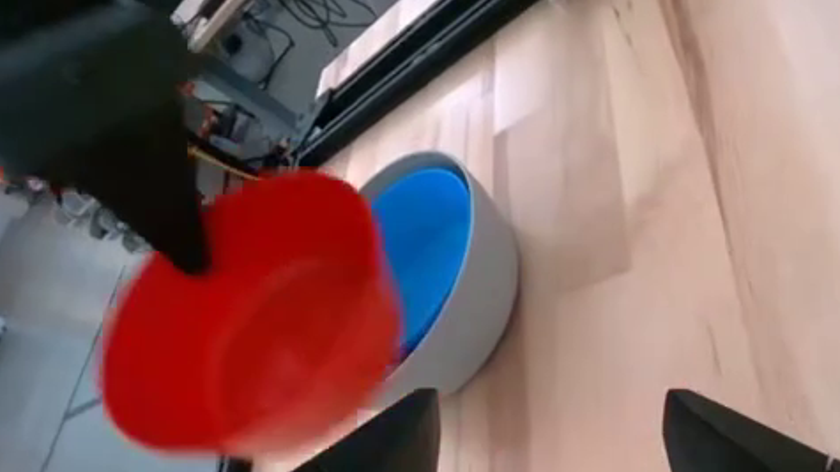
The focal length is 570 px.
The red bowl at (252, 315) stays put while the blue bowl at (414, 244) is moved to it. Is that move closer to the camera or farther from the camera?
Answer:
closer
Quick one: in the image, is the blue bowl at (414, 244) right of the red bowl at (252, 315) or left of it?
Answer:
right
When the blue bowl at (414, 244) is moved to the red bowl at (252, 315), is the motion up or down in the image?
Answer:
down
